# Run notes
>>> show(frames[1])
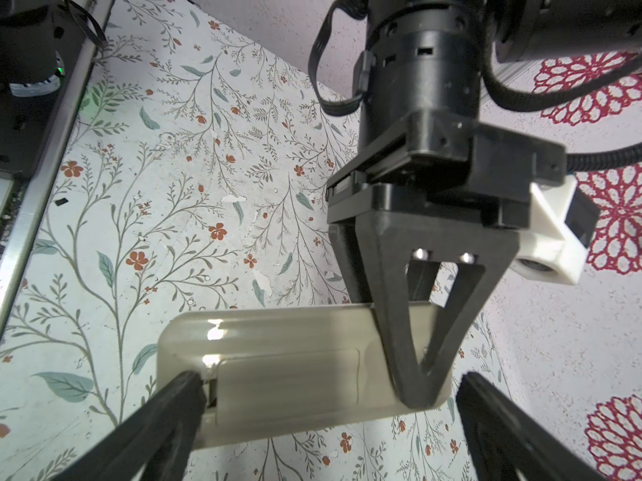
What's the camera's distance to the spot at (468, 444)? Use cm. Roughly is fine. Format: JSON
{"result_cm": 9}
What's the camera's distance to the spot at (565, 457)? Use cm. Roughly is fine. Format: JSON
{"result_cm": 6}
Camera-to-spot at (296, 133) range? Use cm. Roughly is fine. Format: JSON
{"result_cm": 44}
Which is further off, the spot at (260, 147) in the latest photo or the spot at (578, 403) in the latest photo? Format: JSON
{"result": "spot at (578, 403) in the latest photo"}
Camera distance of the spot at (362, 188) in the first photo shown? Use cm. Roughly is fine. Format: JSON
{"result_cm": 12}
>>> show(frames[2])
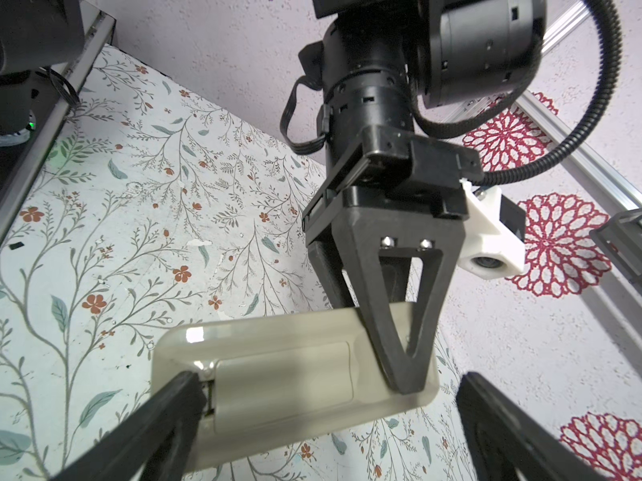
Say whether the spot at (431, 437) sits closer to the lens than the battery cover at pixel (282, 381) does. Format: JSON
{"result": false}
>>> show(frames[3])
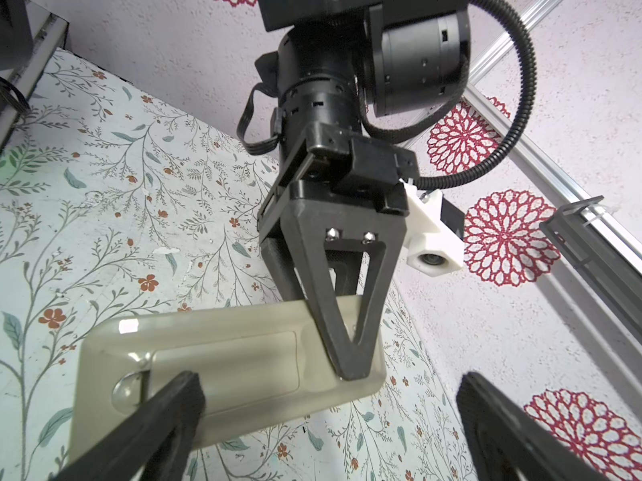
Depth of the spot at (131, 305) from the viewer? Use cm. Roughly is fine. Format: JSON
{"result_cm": 28}
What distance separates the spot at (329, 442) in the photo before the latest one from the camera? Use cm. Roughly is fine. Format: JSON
{"result_cm": 31}
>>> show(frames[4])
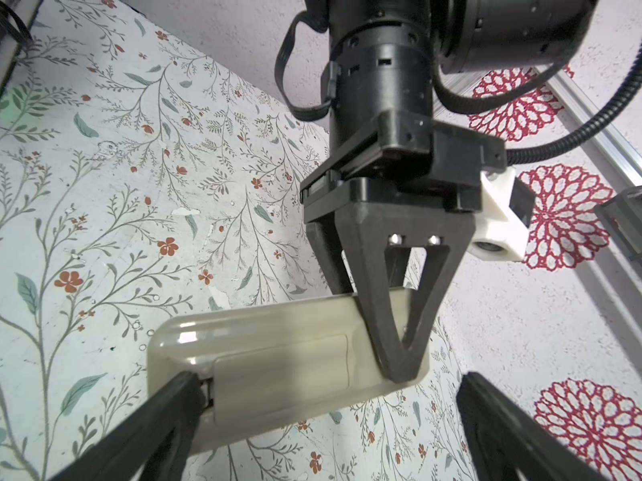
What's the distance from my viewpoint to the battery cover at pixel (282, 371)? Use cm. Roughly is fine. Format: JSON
{"result_cm": 11}
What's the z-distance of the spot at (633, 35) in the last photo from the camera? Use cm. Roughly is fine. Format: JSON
{"result_cm": 47}
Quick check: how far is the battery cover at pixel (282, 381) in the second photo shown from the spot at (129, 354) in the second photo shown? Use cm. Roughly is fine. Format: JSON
{"result_cm": 20}
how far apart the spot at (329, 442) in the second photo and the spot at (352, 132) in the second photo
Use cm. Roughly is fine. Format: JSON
{"result_cm": 32}
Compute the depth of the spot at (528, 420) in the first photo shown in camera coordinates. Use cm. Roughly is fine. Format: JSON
{"result_cm": 7}
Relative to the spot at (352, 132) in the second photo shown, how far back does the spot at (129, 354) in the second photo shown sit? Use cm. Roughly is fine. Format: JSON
{"result_cm": 9}
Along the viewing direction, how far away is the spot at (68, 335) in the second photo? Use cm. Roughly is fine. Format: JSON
{"result_cm": 22}
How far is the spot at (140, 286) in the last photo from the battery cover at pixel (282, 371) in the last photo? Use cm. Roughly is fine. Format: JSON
{"result_cm": 20}
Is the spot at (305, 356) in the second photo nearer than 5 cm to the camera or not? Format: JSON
{"result": false}
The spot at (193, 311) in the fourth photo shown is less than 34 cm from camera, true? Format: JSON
{"result": true}
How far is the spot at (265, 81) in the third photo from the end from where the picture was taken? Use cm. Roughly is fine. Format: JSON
{"result_cm": 58}
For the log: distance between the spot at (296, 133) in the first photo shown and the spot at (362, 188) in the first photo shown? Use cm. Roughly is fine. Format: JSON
{"result_cm": 36}
